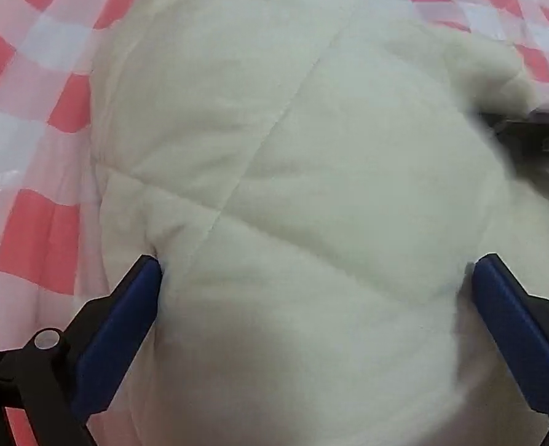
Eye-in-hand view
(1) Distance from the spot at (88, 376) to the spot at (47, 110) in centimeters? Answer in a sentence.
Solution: It's about 23.6 centimetres.
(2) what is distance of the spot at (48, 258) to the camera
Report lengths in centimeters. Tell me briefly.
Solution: Close to 19.7 centimetres.
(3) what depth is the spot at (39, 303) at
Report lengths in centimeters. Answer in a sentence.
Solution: Its depth is about 18.3 centimetres.
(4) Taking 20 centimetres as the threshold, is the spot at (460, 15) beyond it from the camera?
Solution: Yep.
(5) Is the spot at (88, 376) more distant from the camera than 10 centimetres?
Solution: Nope.
